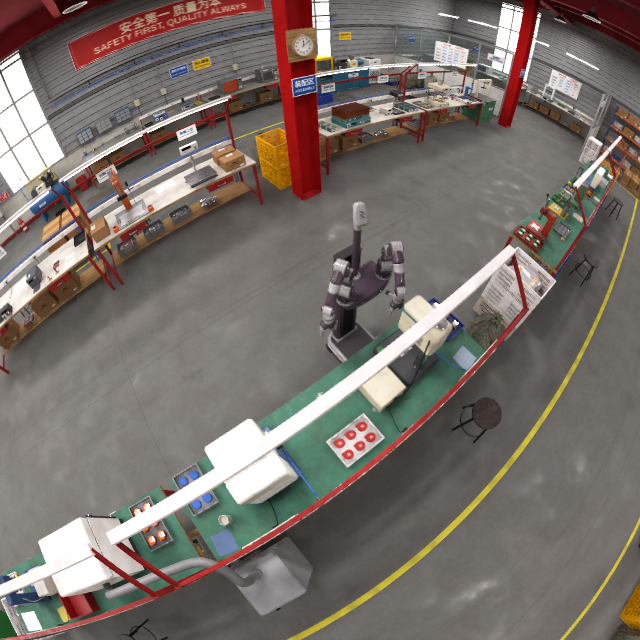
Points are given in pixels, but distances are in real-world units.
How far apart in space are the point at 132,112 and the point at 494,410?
944.1 cm

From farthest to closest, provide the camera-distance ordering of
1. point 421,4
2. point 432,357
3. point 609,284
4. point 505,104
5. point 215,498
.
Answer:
point 421,4 > point 505,104 > point 609,284 > point 432,357 > point 215,498

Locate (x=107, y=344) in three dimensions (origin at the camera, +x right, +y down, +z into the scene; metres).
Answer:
(-2.820, 0.325, 3.428)

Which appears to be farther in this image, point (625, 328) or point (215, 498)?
point (625, 328)

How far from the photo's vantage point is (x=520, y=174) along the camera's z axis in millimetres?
5294

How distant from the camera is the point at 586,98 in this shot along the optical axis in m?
6.283

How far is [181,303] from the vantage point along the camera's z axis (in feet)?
12.191

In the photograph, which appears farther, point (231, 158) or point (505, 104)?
point (505, 104)

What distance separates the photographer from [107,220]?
142.07 inches

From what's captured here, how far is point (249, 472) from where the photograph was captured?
1421mm

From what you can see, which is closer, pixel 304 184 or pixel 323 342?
pixel 323 342

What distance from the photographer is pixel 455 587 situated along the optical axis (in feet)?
6.217

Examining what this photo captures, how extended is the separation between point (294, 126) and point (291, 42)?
120.9 centimetres

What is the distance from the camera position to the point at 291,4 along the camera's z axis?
88.92 inches

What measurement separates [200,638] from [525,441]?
3.861 meters

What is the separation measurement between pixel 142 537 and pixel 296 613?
1517mm

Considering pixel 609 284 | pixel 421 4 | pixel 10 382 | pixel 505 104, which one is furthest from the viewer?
pixel 421 4

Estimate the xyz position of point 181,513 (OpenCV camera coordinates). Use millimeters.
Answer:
(-1345, 1879, 2386)

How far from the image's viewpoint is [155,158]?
20.351ft

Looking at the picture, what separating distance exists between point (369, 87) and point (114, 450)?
11.652m

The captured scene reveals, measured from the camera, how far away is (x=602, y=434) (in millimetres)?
2460

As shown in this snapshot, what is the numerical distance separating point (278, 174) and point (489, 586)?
609.2 cm

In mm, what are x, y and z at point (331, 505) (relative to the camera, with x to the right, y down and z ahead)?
(104, 1673, 2445)
